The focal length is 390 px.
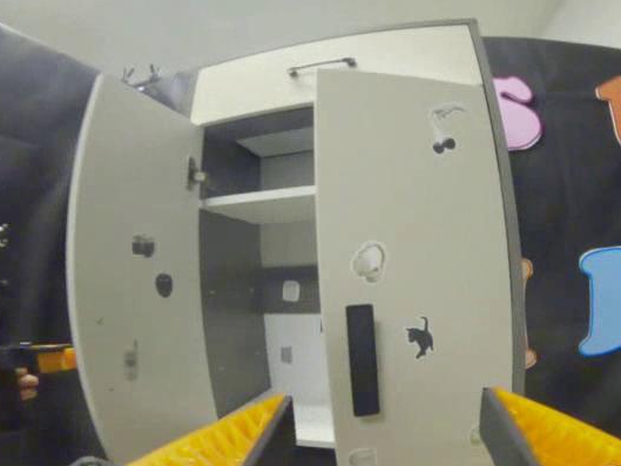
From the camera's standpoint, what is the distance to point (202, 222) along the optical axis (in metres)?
0.678

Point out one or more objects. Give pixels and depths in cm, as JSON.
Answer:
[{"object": "cabinet", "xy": [330, 93], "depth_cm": 47.1}]

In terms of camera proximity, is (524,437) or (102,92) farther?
(102,92)

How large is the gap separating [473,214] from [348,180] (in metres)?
0.167

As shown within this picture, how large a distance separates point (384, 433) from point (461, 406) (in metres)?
0.108

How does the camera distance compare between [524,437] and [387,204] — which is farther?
[387,204]

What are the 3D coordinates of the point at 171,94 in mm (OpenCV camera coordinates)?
(-416, -447, 980)

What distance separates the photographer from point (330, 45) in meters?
0.630

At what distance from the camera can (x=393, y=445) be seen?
1.356 feet

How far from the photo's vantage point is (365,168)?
465 mm

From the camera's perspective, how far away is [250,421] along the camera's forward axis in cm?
12.7

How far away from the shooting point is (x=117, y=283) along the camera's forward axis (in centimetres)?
45.8

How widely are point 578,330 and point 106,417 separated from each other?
37.46 inches

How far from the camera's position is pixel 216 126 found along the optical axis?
696 mm

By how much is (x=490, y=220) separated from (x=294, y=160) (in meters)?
0.595

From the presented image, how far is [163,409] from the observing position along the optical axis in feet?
1.587

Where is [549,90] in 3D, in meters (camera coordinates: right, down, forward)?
(0.625, -0.449, 0.803)

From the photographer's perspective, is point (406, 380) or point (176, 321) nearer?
point (406, 380)
